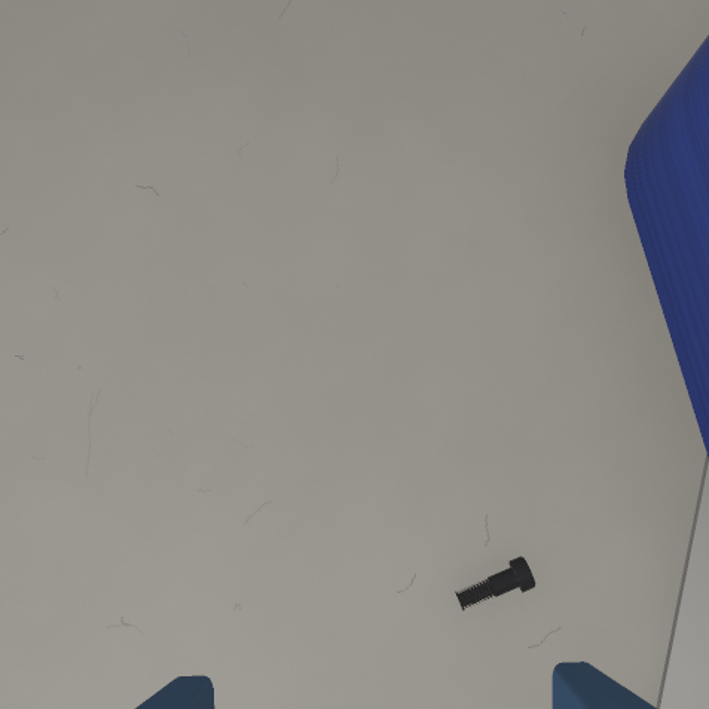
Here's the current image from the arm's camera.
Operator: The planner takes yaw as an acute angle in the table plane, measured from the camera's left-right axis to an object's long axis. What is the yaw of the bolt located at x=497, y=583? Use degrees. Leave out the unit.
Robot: 22
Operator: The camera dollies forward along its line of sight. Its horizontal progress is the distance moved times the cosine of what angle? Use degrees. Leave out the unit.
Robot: 81
